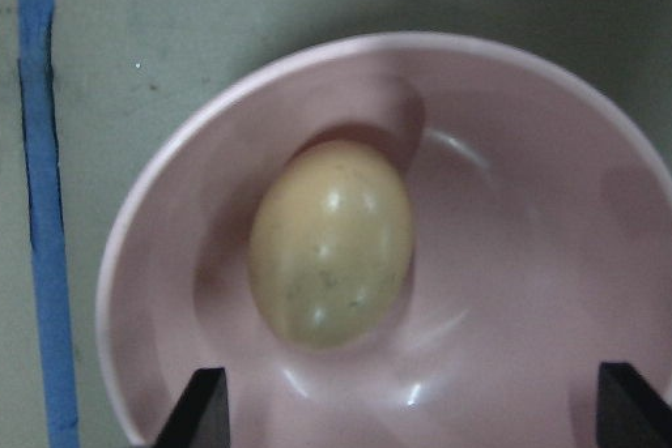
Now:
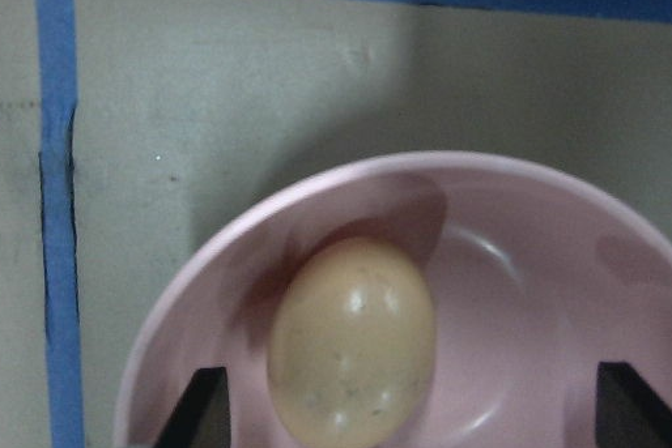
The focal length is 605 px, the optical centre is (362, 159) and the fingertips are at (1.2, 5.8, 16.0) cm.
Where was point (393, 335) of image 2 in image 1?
[370, 230]
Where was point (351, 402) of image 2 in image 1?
[329, 294]
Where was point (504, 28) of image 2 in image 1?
out of view
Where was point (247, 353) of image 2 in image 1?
[229, 257]
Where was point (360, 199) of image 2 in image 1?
[338, 95]
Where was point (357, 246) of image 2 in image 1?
[336, 146]
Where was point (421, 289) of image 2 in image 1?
[399, 187]
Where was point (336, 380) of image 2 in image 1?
[315, 272]
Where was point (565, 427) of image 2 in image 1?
[539, 332]
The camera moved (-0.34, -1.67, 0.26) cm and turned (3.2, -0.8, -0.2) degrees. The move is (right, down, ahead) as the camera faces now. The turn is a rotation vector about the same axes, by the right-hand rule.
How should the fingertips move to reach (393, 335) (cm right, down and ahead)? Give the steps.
Same point in image 1: (370, 230)
Lens distortion: small
Without the rotation = (370, 230) rotated by (-3.2, 0.8, 0.2) degrees = (378, 265)
Shift in y = 265 - 335 = -70 px
Pixels from centre = 265 - 159 = 106 px
Depth = (focal length * move down - pixels from centre * move ahead) / shift = (605 * (-1.67) - 106 * 0.26) / (-70) = (-1010.35 - 27.56) / (-70) = -1037.91 / (-70) = 14.8 cm
Right of the camera = (x - centre x) * depth / focal length = (393 - 362) * 14.8 / 605 = 0.8 cm
Down from the camera = (y - centre y) * depth / focal length = (335 - 159) * 14.8 / 605 = 4.3 cm
From the fingertips = (right, down, depth) - fingertips = (0.8, 4.3, 14.8) - (1.2, 5.8, 16.0) = (-0.4, -1.5, -1.2) cm
If I closed now, would that point be between the fingertips? maybe
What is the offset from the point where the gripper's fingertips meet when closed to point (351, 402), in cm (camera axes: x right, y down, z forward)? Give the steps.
Same point in image 1: (329, 294)
Lens distortion: small
Without the rotation = (329, 294) rotated by (-3.2, 0.8, 0.2) degrees = (337, 330)
Shift in y = 330 - 402 = -72 px
Pixels from centre = 330 - 159 = 171 px
Depth = (focal length * move down - pixels from centre * move ahead) / shift = (605 * (-1.67) - 171 * 0.26) / (-72) = (-1010.35 - 44.46) / (-72) = -1054.81 / (-72) = 14.7 cm
Right of the camera = (x - centre x) * depth / focal length = (351 - 362) * 14.7 / 605 = -0.3 cm
Down from the camera = (y - centre y) * depth / focal length = (402 - 159) * 14.7 / 605 = 5.9 cm
From the fingertips = (right, down, depth) - fingertips = (-0.3, 5.9, 14.7) - (1.2, 5.8, 16.0) = (-1.5, 0.1, -1.3) cm
If I closed now, would that point be between the fingertips? yes
